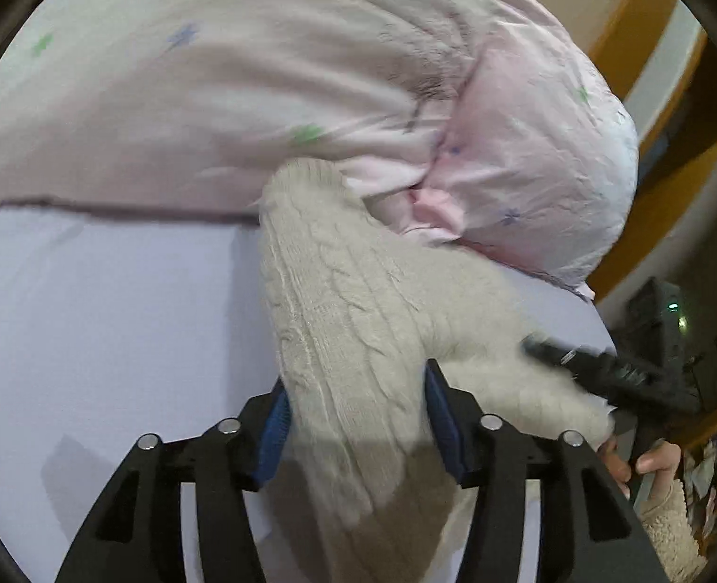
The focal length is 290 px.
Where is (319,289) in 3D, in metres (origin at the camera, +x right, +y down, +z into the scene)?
(-0.016, -0.001, 0.118)

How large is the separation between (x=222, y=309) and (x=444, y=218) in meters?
0.227

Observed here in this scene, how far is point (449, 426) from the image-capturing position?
3.19 inches

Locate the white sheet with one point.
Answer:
[104, 342]

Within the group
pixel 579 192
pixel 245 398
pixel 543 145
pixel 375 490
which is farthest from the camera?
pixel 579 192

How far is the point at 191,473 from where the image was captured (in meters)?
0.061

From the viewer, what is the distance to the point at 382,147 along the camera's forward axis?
0.211 meters

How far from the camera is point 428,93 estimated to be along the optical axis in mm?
200

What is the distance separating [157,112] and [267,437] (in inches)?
7.43

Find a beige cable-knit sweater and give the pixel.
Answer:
(353, 319)

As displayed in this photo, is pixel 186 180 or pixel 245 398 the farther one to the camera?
pixel 186 180

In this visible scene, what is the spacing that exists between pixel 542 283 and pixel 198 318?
46.2 centimetres

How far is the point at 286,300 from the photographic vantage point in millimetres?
114

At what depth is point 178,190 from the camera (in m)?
0.168

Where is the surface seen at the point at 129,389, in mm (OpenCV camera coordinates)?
(-111, 47, 101)

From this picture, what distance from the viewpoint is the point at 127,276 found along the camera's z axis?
134 mm

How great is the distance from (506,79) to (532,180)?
116 mm

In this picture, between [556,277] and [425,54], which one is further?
[556,277]

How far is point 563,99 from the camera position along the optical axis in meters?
0.207
